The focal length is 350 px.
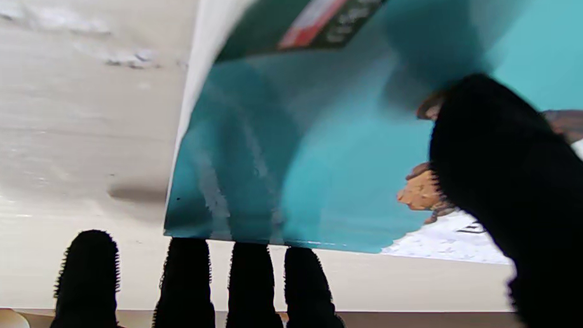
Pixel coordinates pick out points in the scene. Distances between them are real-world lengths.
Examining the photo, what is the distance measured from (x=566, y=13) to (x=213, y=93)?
7.9cm

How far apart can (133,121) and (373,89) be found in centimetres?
6.8

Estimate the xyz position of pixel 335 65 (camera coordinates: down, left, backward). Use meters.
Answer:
(-0.023, -0.010, -0.083)

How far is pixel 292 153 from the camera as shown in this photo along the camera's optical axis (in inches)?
4.35

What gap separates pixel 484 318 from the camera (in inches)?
18.68

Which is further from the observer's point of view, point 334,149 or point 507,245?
point 334,149

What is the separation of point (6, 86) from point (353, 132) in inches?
3.69

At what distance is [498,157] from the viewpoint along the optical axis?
0.07 metres

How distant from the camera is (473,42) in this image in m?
0.08

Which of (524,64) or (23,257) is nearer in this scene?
(524,64)

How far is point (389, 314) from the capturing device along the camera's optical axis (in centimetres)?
46.1

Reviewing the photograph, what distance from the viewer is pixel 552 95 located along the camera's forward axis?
0.313ft

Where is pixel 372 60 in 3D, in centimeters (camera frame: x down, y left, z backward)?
(-2.4, -1.9, -8.2)

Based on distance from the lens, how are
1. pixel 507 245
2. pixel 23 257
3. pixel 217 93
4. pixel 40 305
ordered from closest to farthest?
pixel 507 245
pixel 217 93
pixel 23 257
pixel 40 305

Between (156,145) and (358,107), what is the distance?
0.211 ft

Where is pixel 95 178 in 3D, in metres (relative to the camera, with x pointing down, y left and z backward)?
(0.006, 0.075, -0.129)

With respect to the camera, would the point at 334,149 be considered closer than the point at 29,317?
Yes

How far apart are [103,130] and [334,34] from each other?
75 mm

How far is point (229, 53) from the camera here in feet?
0.26

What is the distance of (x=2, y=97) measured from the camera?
8.8 cm

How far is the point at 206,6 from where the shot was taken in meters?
0.07

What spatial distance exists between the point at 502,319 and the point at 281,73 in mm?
540

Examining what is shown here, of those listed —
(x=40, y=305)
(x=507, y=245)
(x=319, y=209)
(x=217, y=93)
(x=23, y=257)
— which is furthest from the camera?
(x=40, y=305)
